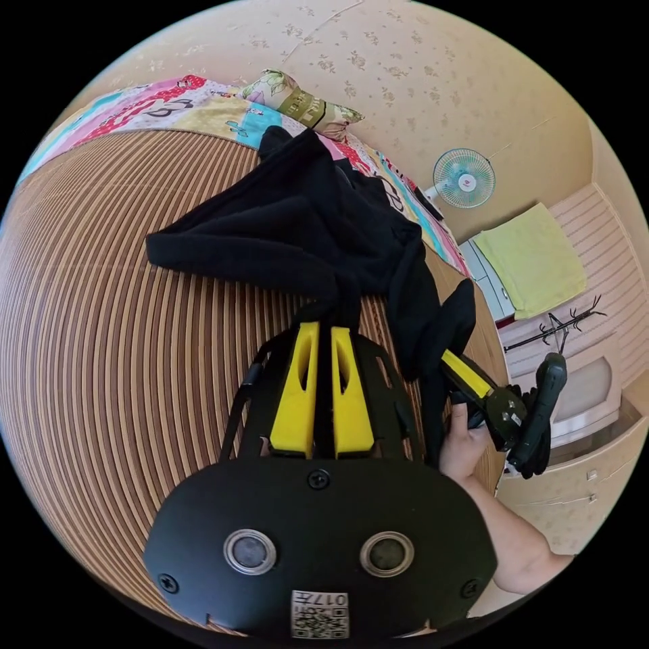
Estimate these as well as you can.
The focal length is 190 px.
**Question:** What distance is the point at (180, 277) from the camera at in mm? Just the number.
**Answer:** 146

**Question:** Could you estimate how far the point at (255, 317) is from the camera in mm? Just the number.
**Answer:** 181

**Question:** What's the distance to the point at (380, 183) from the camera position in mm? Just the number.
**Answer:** 538

